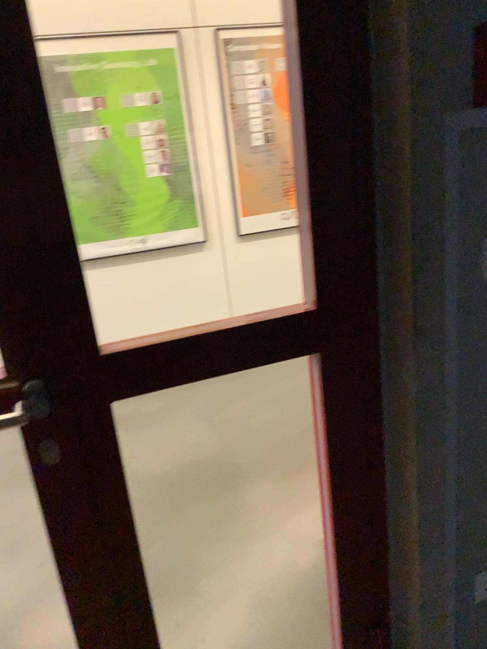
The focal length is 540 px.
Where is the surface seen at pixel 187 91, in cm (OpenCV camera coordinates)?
(-35, -144, 342)

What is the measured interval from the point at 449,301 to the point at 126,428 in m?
2.33

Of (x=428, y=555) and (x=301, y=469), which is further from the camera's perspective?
(x=301, y=469)

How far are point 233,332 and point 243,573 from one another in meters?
1.25

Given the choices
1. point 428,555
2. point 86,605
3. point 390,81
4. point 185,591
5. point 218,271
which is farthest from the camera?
point 218,271

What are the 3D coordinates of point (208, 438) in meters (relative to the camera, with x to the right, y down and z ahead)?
(-0.18, 0.64, 2.82)

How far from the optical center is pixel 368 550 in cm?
122

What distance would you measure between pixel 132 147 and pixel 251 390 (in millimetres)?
1695

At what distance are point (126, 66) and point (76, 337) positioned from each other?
287cm

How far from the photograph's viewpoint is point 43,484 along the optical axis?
37.2 inches

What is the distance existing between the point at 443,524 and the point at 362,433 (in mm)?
290

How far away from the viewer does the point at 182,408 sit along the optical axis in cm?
317

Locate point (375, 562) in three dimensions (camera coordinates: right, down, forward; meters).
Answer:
(0.30, 0.56, 1.23)

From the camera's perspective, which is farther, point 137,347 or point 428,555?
point 428,555

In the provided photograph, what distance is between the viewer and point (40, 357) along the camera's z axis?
2.92 feet

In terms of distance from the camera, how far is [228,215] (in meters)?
3.71

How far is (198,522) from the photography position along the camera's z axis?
219 cm

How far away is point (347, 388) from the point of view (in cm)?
110

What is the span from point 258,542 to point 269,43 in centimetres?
294

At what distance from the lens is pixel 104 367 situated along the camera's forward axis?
934mm

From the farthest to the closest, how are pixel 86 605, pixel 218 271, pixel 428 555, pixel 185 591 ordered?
pixel 218 271 > pixel 185 591 > pixel 428 555 > pixel 86 605

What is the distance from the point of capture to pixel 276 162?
3.73 m
